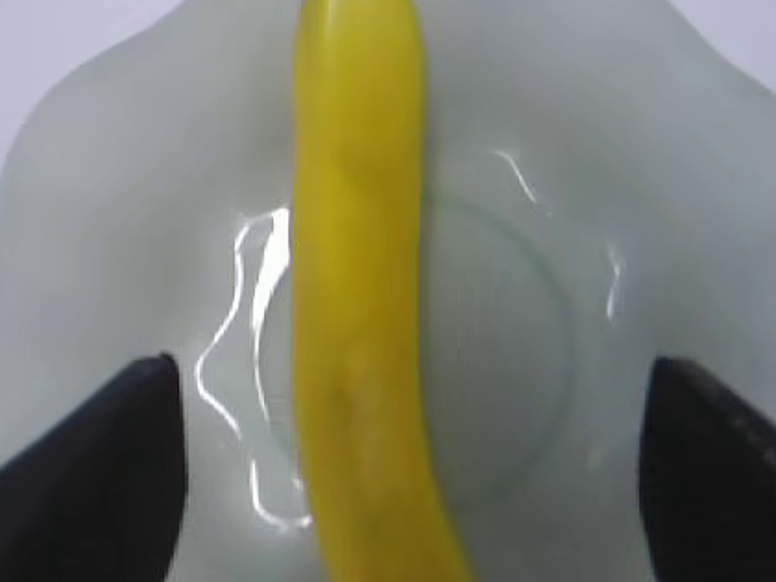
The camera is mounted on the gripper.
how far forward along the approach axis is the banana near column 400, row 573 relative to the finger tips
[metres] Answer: Looking down the gripper's axis, the fingertips are behind the banana near column 400, row 573 by 0.063 m.
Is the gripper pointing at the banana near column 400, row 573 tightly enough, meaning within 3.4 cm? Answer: nope
